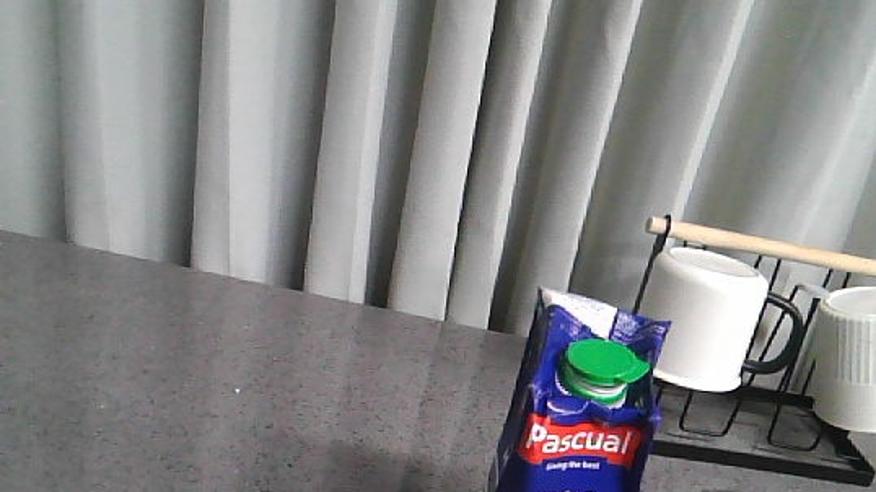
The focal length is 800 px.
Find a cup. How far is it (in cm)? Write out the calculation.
Pixel: (707, 292)
Edges: (638, 303), (798, 346)
Span in pixels = √((798 - 638)² + (346 - 303)²) = 166 px
True span ≈ 12.8 cm
Distance from the camera = focal length · true span / span in pixels = 800 · 12.8 / 166 = 61.7 cm
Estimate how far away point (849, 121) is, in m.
0.699
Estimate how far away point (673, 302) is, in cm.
59.9
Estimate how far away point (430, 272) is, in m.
0.773
